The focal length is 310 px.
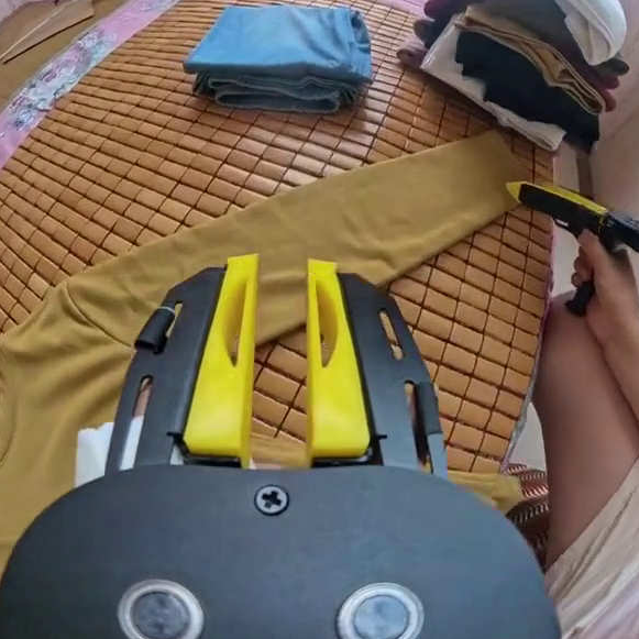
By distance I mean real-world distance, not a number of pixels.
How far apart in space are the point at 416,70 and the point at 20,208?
0.72 m

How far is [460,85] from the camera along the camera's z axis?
34.8 centimetres

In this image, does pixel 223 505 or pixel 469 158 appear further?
pixel 469 158

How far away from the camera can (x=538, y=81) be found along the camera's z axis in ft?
0.94

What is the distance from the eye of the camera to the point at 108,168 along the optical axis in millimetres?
343

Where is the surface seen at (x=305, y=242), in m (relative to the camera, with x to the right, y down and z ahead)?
(-0.015, -0.084, 0.332)

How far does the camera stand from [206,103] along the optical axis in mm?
377

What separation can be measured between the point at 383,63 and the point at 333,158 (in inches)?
10.33

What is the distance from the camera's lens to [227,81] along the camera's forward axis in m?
0.35

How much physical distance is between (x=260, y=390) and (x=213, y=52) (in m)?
0.47

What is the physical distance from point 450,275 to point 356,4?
67.1 centimetres

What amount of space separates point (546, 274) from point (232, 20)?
66.0cm

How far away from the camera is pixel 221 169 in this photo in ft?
1.17

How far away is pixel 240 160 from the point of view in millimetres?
360

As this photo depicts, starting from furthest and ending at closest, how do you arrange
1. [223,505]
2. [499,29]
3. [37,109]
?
[37,109], [499,29], [223,505]

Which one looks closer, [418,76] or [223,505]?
[223,505]

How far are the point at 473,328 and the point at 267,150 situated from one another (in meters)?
0.34

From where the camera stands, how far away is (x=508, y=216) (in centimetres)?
36.9

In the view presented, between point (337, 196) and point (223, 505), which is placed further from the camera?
point (337, 196)

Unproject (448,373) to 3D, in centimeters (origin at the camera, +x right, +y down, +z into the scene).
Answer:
(13.6, 6.0, 31.8)

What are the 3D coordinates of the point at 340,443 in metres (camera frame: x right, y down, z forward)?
(0.005, 0.028, 0.068)

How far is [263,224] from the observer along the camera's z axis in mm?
333

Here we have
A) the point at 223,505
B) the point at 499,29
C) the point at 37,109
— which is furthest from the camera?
the point at 37,109
